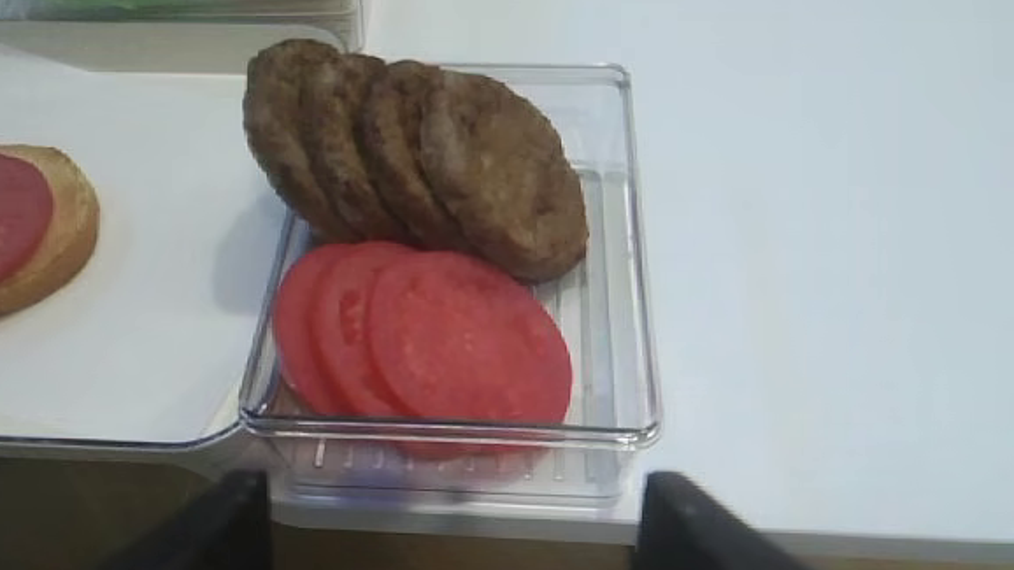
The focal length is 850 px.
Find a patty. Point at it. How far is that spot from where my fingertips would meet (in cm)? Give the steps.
Where the fingertips would meet: pixel (454, 533), depth ≈ 12.2 cm
Patty: pixel (497, 169), depth ≈ 33.6 cm
Ahead = object depth − fingertip depth = 33.6 − 12.2 = 21.4 cm
Right of the fingertips ≈ 1.6 cm
Down from the fingertips ≈ -9.9 cm
Straight-line distance = √(ahead² + right² + down²) = √(21.4² + 1.6² + (-9.9)²) = 23.6 cm
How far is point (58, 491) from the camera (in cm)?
124.1
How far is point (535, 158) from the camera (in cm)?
35.8
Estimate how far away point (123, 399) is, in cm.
32.6
